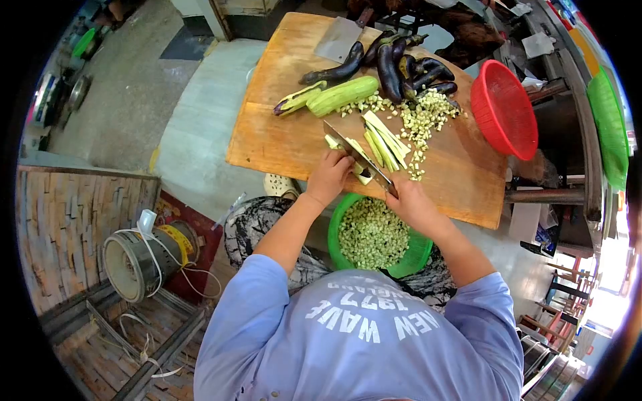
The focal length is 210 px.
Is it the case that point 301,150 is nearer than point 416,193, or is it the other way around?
point 416,193

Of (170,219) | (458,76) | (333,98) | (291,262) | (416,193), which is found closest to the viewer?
(416,193)

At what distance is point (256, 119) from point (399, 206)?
0.37 metres

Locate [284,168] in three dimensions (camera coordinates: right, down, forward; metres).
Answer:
(-0.101, -0.076, 0.462)

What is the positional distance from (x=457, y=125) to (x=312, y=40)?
19.32 inches

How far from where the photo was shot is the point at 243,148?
44.7cm

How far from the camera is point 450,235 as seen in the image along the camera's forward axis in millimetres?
285

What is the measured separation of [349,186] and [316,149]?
0.11 m

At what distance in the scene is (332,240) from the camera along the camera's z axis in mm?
595

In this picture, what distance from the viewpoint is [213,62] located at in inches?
29.12

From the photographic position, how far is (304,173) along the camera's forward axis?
0.47 m

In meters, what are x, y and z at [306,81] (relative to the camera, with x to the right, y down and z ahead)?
(-0.053, -0.290, 0.433)

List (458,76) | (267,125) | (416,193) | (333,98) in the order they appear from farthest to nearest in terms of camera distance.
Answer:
1. (458,76)
2. (267,125)
3. (333,98)
4. (416,193)

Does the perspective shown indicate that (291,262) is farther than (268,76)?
No

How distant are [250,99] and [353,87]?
248 millimetres

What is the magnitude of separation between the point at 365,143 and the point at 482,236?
986mm

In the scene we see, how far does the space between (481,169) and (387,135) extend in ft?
1.17

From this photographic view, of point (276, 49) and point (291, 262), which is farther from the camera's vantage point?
point (276, 49)

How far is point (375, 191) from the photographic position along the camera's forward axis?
489 mm

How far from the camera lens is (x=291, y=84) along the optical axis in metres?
0.45

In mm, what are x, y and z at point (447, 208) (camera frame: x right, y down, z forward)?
(333, 19, 512)

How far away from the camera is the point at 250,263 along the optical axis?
30.5 cm

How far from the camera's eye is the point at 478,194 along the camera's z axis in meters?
0.53
